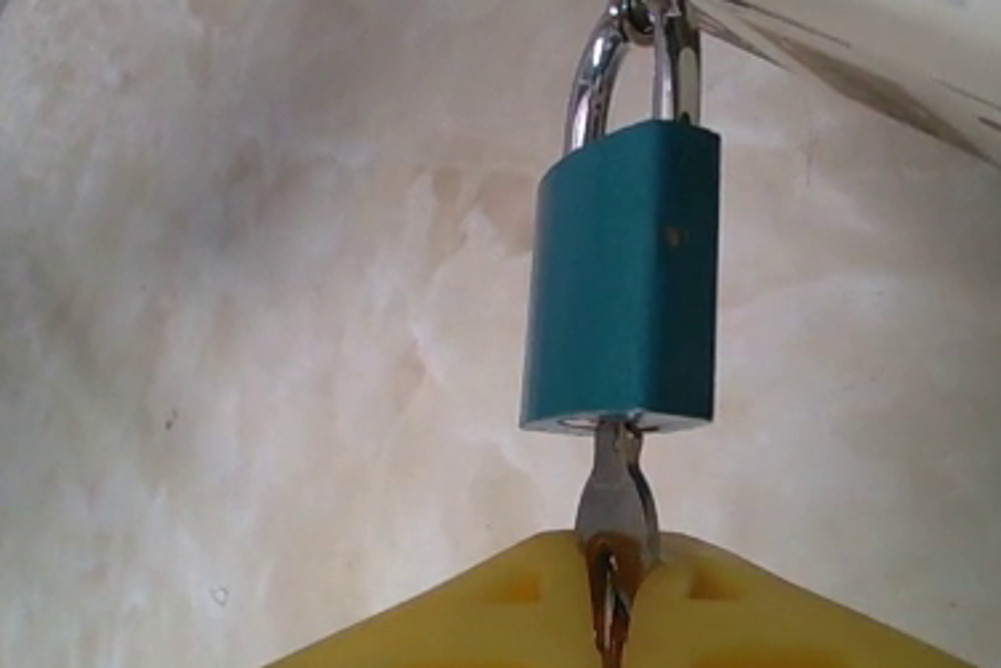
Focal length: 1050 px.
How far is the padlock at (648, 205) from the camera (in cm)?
9.4
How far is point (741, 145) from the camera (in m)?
0.157
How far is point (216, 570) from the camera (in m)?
0.227
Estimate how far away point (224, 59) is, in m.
0.312
